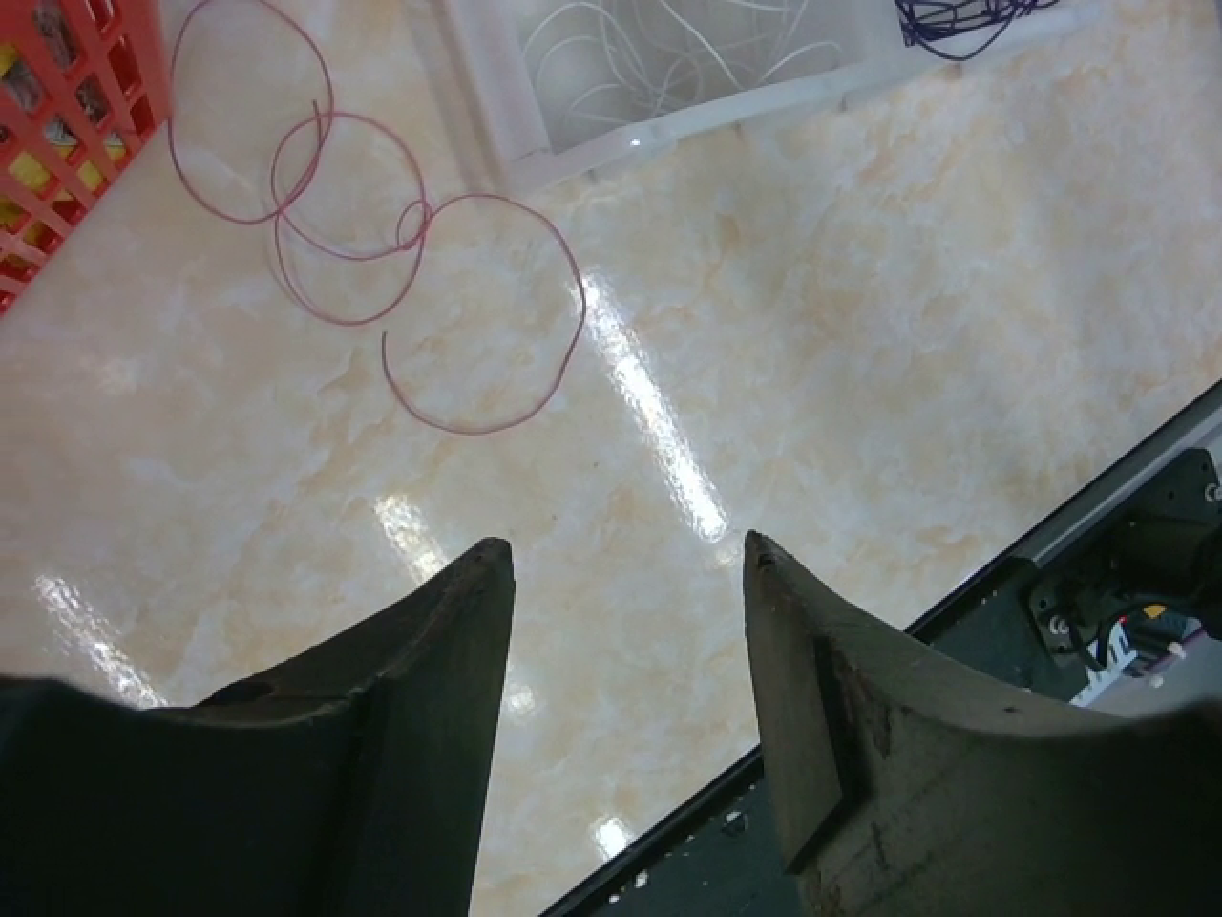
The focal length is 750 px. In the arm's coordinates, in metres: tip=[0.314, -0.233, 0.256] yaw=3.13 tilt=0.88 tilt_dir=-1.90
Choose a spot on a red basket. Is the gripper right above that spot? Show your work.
Red basket: at (83, 62)
Spot straight below the gripper: (462, 474)
Gap right in the picture ≈ -0.121 m
Gap up in the picture ≈ 0.129 m
Picture right, in the arm's axes = (cos(yaw), sin(yaw)) = (cos(3.13), sin(3.13)) = (-1.000, 0.012)
Picture up, in the arm's axes = (-sin(yaw), cos(yaw)) = (-0.012, -1.000)
Move = gap right · picture right + gap up · picture up = -0.121 · (-1.000, 0.012) + 0.129 · (-0.012, -1.000) = (0.119, -0.130) m
Goal = tip + move = (0.314, -0.233) + (0.119, -0.130) = (0.433, -0.363) m
Distance to move = √(0.119² + (-0.130)²) = 0.176 m
Lined up (within 0.02 m)? 0.176 ≥ 0.02, so no
